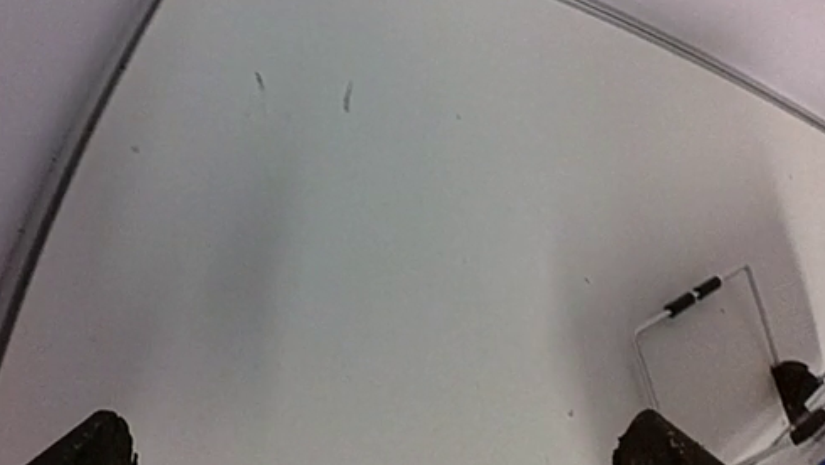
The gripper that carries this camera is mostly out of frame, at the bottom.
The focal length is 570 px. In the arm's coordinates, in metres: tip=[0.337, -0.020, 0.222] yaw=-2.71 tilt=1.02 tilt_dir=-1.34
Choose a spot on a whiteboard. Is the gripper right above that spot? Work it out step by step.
Whiteboard: at (383, 208)
Spot straight below the gripper: (259, 457)
Error right in the picture ≈ 0.067 m
Error up in the picture ≈ 0.158 m
Picture right, in the arm's axes = (cos(yaw), sin(yaw)) = (cos(-2.71), sin(-2.71)) = (-0.908, -0.418)
Picture up, in the arm's axes = (-sin(yaw), cos(yaw)) = (0.418, -0.908)
Move = error right × picture right + error up × picture up = 0.067 × (-0.908, -0.418) + 0.158 × (0.418, -0.908) = (0.005, -0.171) m
Goal = tip + move = (0.337, -0.020) + (0.005, -0.171) = (0.342, -0.191) m
Length of the move = √(0.005² + (-0.171)²) = 0.171 m
Lined up (within 0.02 m)? 0.171 ≥ 0.02, so no
